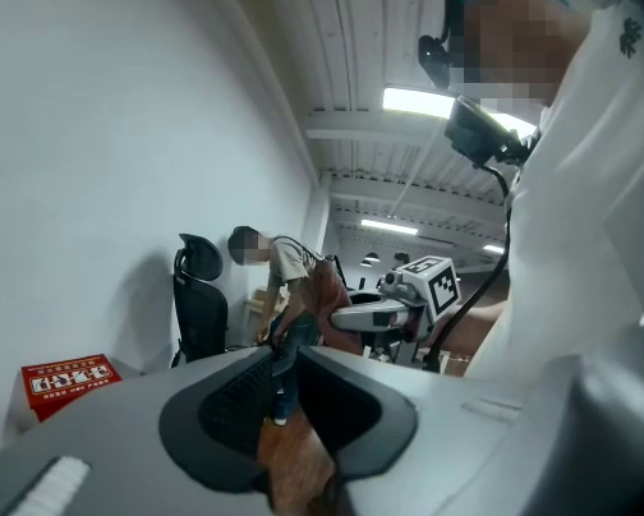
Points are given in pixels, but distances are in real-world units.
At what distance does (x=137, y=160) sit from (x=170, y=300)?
0.64m

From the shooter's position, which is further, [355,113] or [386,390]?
[355,113]

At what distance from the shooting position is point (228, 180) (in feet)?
3.25

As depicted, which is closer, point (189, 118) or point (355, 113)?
point (189, 118)

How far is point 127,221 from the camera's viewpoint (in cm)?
49.2

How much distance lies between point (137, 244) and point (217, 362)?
81.9 centimetres

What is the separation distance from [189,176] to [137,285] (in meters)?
0.55

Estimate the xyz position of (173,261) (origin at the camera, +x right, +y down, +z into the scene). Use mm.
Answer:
(-678, 14, 728)

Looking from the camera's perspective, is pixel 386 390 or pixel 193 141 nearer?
pixel 386 390

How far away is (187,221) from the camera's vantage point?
2.534 ft

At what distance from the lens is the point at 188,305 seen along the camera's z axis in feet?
2.03

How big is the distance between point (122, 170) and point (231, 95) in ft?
2.56

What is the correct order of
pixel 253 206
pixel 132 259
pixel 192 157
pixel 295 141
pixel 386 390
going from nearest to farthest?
1. pixel 386 390
2. pixel 132 259
3. pixel 192 157
4. pixel 253 206
5. pixel 295 141

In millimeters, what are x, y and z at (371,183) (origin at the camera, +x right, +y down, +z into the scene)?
(704, -1040, 2623)

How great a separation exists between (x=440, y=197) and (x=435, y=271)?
9.211ft

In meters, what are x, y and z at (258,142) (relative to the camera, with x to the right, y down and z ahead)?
(-0.424, -0.827, 1.199)

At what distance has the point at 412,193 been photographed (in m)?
2.56

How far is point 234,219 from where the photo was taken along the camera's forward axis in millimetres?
1112

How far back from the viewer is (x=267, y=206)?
4.832 feet

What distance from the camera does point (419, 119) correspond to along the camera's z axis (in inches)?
58.84

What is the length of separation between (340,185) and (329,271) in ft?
8.72

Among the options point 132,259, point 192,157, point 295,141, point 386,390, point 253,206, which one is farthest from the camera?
point 295,141

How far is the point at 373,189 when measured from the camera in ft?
8.60
